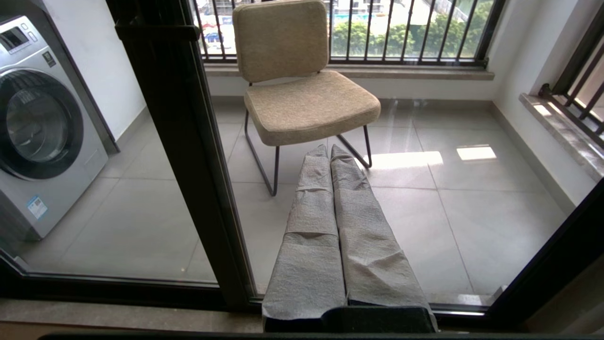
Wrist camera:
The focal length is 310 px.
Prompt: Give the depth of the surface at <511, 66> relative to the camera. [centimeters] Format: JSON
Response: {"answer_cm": 188.1}

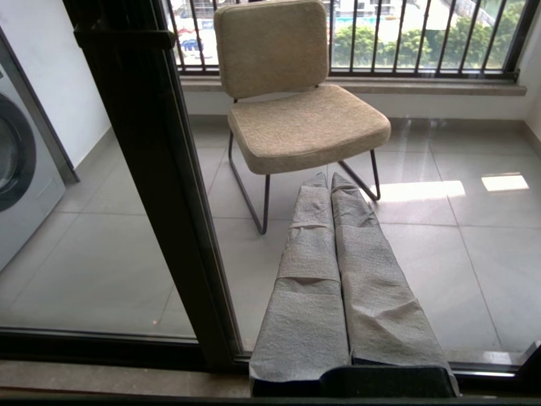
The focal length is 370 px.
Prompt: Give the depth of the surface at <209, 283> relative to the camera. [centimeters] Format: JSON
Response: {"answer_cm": 85.2}

